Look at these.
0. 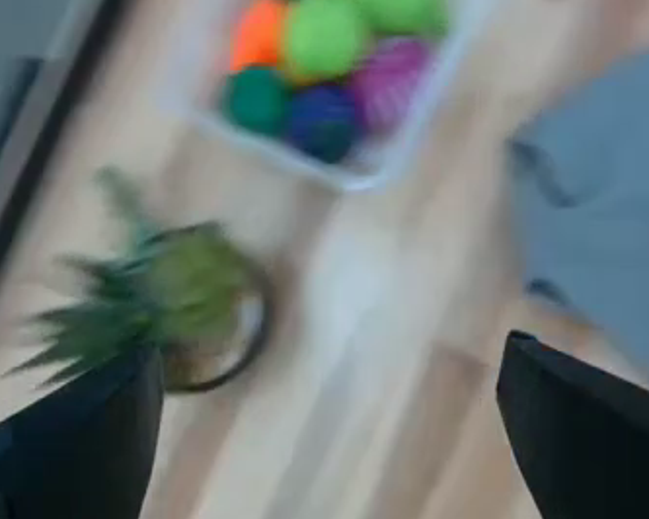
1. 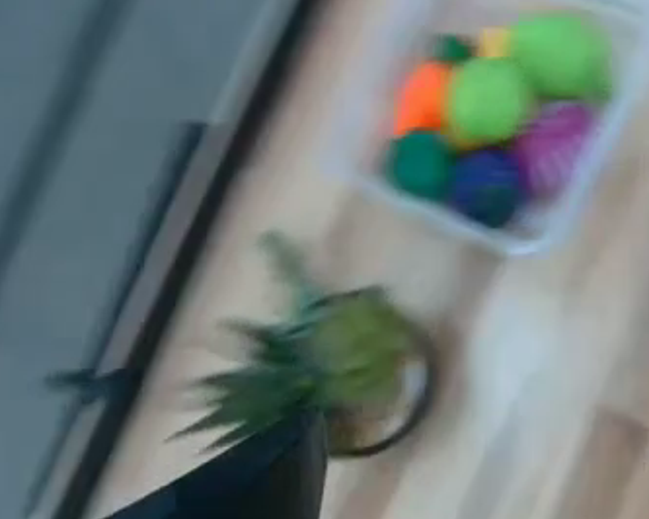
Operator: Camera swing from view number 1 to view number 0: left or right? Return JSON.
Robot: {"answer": "right"}
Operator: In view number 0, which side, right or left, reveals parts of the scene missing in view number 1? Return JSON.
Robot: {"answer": "right"}
